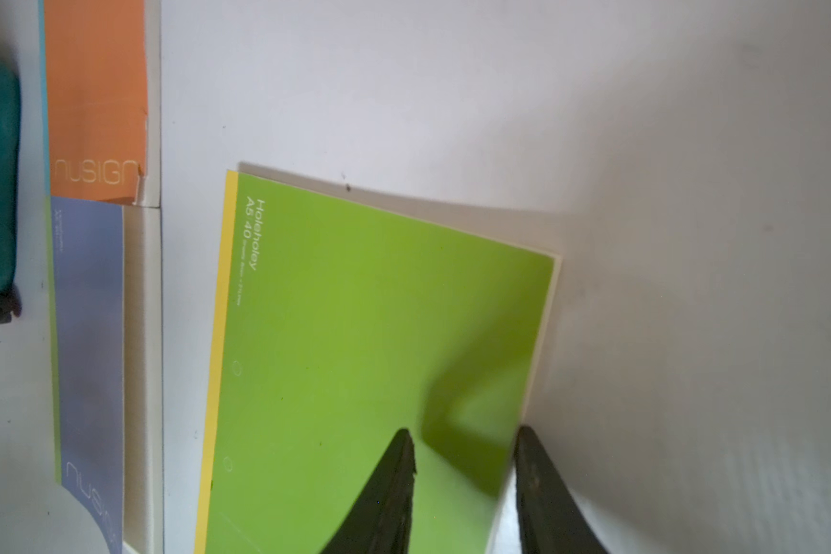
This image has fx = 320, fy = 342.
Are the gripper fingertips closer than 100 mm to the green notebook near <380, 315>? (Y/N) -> Y.
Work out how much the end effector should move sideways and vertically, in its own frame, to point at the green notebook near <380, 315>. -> Left by 27 mm and up by 22 mm.
